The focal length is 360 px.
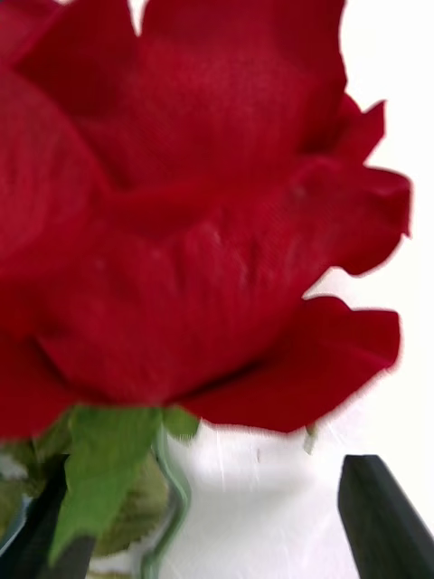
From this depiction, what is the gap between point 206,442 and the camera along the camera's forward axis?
0.11m

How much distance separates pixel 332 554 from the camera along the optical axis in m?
0.12

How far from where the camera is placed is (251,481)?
114mm

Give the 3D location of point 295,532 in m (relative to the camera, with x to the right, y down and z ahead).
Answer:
(0.028, 0.082, 0.119)

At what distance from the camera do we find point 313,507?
4.63 inches

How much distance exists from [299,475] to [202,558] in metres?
0.04

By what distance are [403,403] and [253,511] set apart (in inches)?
2.37

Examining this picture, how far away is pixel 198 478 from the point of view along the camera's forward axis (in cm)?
11.3

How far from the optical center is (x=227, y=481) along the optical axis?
0.11 metres

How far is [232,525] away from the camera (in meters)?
0.12

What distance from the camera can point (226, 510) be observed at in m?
0.12

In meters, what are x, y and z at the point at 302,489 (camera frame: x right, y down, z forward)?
(0.030, 0.066, 0.116)

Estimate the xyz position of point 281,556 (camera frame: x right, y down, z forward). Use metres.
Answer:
(0.024, 0.091, 0.120)

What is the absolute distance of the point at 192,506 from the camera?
114mm
